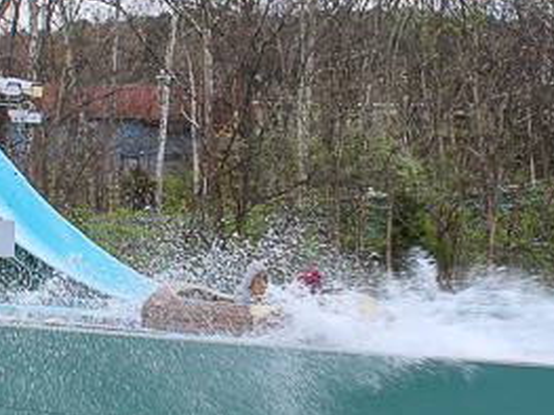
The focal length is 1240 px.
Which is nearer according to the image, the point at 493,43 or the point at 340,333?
the point at 340,333

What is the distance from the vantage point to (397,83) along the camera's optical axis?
27871mm

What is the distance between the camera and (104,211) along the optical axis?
99.1 feet

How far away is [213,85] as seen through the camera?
2479cm

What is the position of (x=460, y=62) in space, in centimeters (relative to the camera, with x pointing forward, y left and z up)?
(2410, -355, 282)

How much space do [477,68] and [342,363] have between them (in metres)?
16.8

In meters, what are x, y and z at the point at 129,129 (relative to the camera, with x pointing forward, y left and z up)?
(45.85, 5.46, 2.88)

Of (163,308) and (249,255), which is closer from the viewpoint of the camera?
(163,308)

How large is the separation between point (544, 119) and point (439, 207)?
5.06m

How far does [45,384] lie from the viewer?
9.99 meters

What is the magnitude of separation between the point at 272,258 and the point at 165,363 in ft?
40.2

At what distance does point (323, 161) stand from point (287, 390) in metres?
14.9

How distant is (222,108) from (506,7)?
28.8ft

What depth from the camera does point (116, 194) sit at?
32241 millimetres

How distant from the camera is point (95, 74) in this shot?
39486 mm

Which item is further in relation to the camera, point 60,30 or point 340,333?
point 60,30

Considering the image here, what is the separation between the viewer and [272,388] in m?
8.61

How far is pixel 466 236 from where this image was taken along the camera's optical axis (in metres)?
23.9

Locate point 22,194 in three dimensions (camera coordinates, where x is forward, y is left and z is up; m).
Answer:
(16.48, 3.38, 0.17)

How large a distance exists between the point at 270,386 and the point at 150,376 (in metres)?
1.10

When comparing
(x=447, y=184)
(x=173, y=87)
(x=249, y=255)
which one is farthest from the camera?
(x=173, y=87)

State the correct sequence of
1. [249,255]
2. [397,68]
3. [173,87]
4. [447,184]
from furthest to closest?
[173,87] → [397,68] → [447,184] → [249,255]

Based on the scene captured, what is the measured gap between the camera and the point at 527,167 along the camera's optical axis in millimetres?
32093
